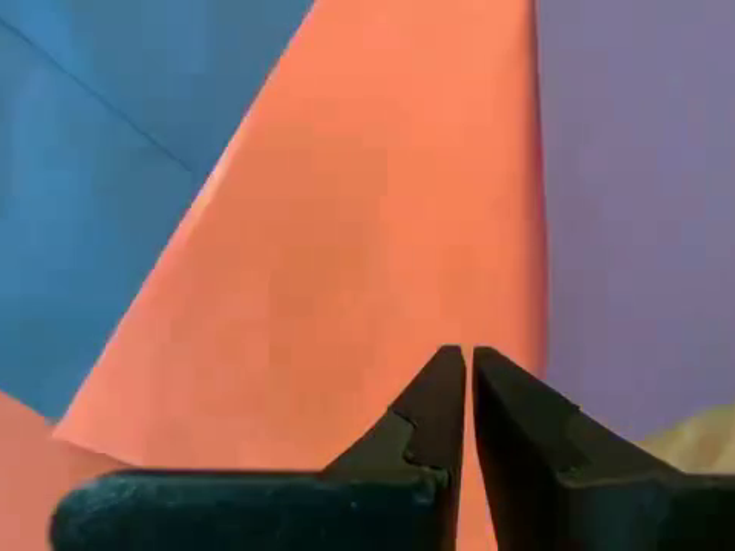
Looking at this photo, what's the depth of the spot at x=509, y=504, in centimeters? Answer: Roughly 7.3cm.
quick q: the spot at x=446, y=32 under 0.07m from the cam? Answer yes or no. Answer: No.
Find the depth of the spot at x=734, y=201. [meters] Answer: Roughly 0.255m.
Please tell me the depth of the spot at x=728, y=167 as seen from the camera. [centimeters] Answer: Roughly 24.7cm.
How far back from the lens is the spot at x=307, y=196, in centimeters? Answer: Roughly 15.1cm.
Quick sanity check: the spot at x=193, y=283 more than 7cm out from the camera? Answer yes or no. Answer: Yes.
